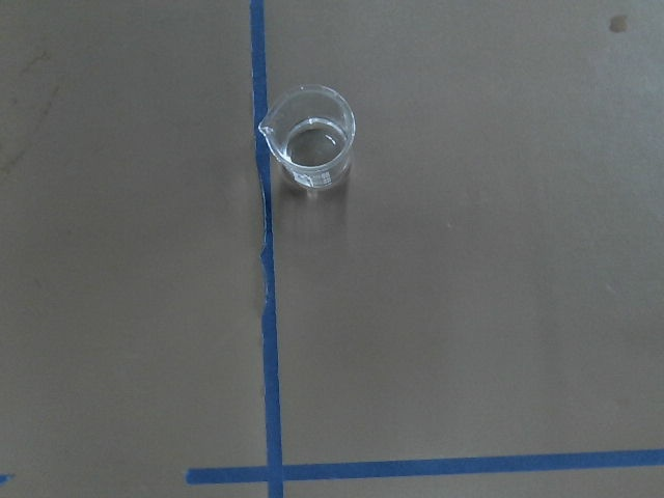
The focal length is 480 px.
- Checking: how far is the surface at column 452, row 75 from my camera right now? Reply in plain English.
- The distance between the lens and the surface at column 452, row 75 is 323 millimeters.
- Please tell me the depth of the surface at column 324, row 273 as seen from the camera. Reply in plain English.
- The surface at column 324, row 273 sits 315 millimeters from the camera.
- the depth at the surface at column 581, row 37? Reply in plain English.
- The distance from the camera to the surface at column 581, row 37 is 321 millimeters.
